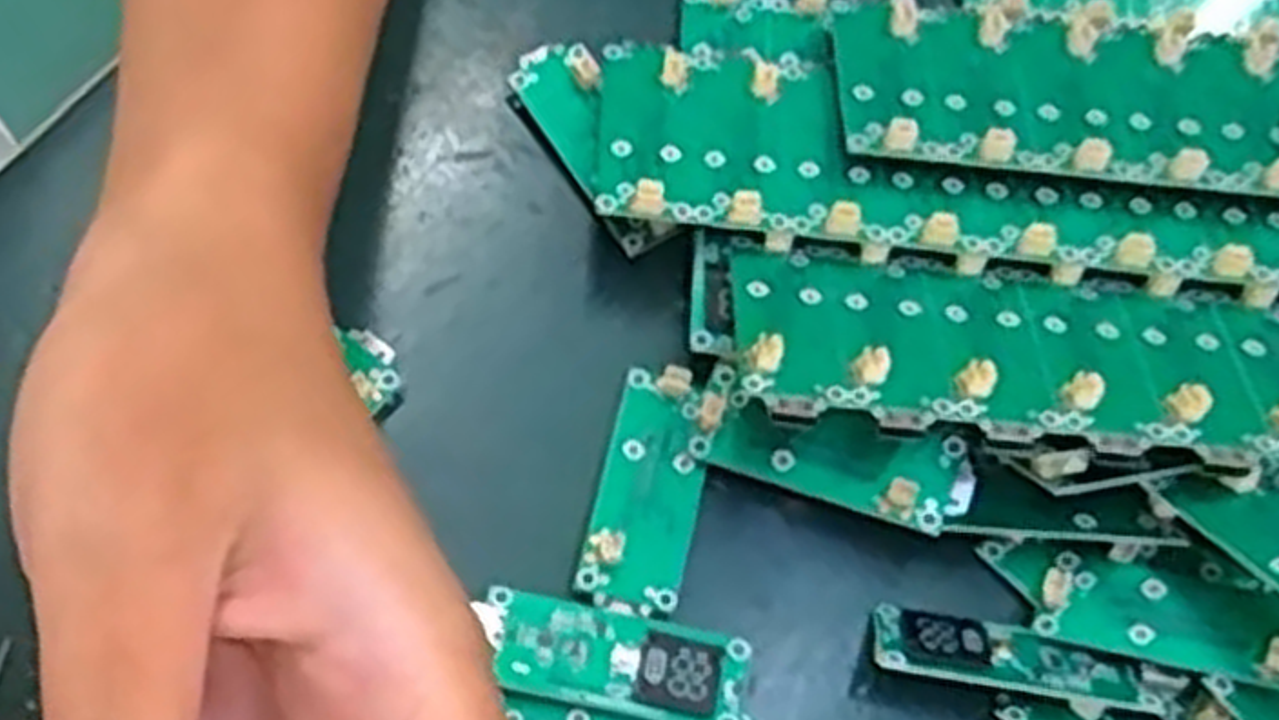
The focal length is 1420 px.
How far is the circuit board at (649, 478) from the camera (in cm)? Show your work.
Edge pixels: (676, 369), (618, 611)
Real size ~ 4.7 cm
Size in pixels = sqrt((676 - 618)**2 + (611 - 369)**2) = 249 px
Distance = focal length * real size / size in pixels = 1420 * 4.7 / 249 = 26.8 cm
